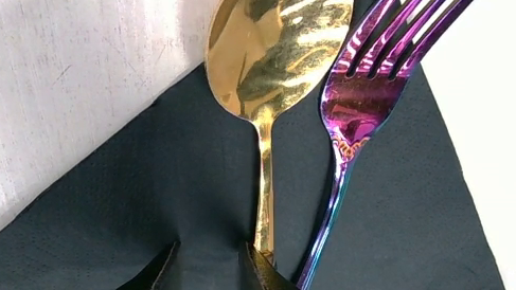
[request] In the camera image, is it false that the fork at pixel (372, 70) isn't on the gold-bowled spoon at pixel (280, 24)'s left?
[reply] no
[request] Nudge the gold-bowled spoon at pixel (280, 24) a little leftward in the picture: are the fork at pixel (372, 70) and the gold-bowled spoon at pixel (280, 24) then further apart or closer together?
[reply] further apart
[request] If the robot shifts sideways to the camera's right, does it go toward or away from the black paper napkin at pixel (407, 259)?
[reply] toward
